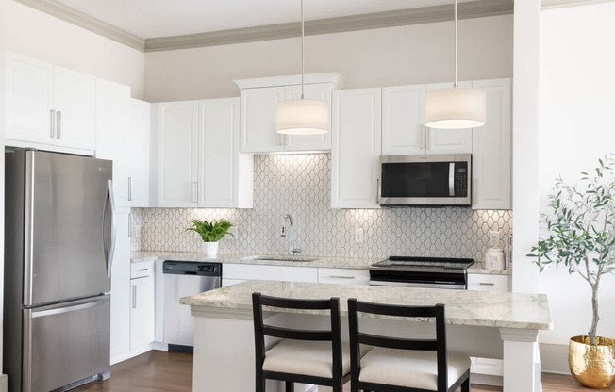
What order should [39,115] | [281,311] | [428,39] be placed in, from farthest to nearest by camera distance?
[428,39] → [39,115] → [281,311]

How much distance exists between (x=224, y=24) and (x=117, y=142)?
5.06 feet

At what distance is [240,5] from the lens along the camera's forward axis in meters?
5.27

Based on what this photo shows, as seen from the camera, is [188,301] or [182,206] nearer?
[188,301]

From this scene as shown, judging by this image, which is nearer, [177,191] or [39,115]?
[39,115]

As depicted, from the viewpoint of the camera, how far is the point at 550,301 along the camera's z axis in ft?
16.2

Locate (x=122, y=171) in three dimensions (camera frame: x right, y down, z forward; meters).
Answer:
(-1.65, -0.21, 5.43)

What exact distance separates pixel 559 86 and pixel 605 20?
60 cm

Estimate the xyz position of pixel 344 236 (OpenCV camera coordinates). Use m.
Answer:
(0.34, 0.37, 5.57)

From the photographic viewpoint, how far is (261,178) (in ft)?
19.3

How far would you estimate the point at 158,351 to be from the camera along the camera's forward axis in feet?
18.2

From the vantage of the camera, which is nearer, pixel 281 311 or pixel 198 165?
pixel 281 311

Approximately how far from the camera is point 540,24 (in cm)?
499

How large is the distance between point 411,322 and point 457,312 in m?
0.40

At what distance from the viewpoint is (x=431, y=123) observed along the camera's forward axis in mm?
2877

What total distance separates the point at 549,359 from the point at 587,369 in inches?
18.7

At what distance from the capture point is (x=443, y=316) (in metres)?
2.47

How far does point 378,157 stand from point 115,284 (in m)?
2.44

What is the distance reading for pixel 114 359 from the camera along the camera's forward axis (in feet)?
16.8

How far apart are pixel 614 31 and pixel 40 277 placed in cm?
465

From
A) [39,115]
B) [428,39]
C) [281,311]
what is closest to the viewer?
[281,311]

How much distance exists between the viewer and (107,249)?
468 centimetres

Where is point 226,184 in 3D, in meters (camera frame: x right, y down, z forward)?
(-0.74, -0.11, 5.62)
